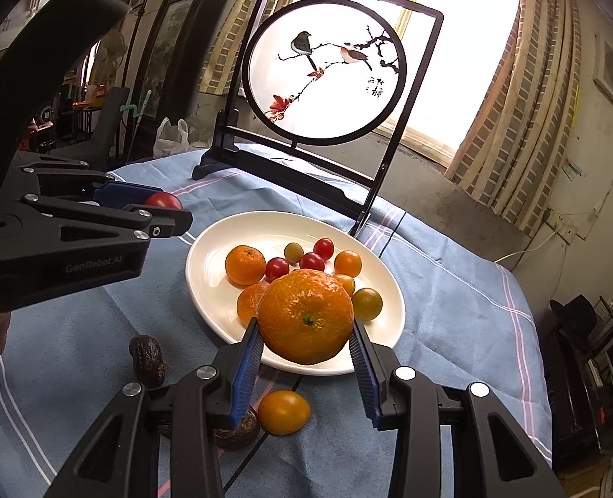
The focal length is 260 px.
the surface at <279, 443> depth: 157 mm
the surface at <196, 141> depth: 1371 mm
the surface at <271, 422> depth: 153 mm
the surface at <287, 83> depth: 399 mm
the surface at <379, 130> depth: 990 mm
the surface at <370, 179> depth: 421 mm
